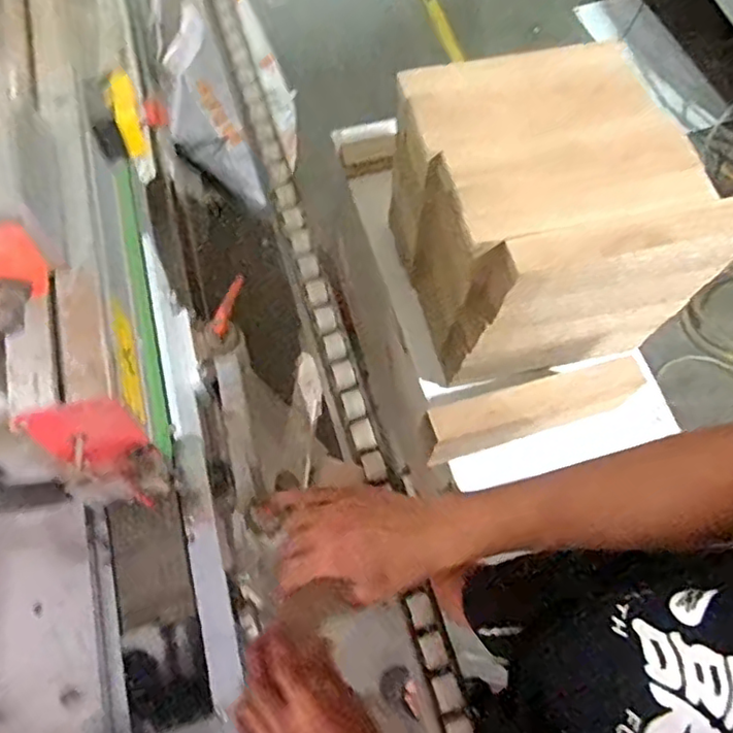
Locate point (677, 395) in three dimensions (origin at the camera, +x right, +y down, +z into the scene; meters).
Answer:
(0.882, 0.081, 1.869)

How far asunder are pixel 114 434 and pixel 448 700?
0.437m

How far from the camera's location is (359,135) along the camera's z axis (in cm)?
112.9

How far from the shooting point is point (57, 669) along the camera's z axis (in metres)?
0.634

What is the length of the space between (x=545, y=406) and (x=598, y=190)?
0.936 ft

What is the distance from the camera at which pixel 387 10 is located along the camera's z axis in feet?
7.351

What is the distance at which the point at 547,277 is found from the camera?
709mm

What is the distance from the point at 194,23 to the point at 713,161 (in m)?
1.716

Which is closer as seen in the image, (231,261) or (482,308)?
(482,308)

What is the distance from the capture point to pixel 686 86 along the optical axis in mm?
2247

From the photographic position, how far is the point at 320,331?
2.791 ft

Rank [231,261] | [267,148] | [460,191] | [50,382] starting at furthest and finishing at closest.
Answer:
[231,261], [267,148], [460,191], [50,382]

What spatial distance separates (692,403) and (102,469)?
5.604ft

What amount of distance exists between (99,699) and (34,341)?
374 mm

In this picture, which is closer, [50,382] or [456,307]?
[50,382]

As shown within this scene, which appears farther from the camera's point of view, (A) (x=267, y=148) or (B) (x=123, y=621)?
(A) (x=267, y=148)

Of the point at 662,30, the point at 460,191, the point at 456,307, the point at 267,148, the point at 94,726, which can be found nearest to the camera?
the point at 94,726

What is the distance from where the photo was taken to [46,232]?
1.734 ft

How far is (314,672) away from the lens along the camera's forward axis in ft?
1.872

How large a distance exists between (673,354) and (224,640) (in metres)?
1.622

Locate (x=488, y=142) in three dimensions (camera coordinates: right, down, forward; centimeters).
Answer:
(15.0, -27.8, 81.0)

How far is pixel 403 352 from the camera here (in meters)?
1.038

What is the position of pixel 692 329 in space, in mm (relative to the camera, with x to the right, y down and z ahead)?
(952, -110, 1929)
